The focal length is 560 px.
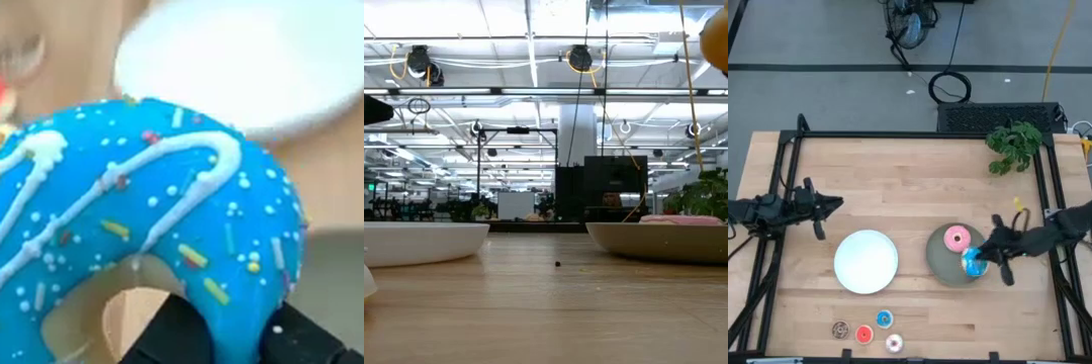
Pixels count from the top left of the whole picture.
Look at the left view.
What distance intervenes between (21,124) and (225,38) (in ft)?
0.550

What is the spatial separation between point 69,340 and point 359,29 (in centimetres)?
34.8

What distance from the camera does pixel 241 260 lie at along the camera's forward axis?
84mm

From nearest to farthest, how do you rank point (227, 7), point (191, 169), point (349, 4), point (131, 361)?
point (131, 361)
point (191, 169)
point (349, 4)
point (227, 7)

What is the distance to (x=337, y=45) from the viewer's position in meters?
0.389

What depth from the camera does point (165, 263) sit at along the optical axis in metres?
0.088

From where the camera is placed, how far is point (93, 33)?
492 millimetres

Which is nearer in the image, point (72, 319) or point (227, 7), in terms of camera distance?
point (72, 319)

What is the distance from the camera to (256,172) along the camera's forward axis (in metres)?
0.092

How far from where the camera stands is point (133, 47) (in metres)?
0.433

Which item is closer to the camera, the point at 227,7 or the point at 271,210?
the point at 271,210

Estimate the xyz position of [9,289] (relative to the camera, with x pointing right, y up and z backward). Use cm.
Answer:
(-2.9, -1.8, -9.1)

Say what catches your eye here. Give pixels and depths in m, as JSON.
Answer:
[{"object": "held donut", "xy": [114, 244], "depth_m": 0.090}]

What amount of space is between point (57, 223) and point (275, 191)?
0.118 feet

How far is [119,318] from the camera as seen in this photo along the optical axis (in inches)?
11.25

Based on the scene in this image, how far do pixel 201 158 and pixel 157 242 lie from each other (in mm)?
15

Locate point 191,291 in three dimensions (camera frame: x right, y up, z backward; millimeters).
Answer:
(1, -17, -85)

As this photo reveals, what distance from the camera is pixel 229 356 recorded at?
0.260ft
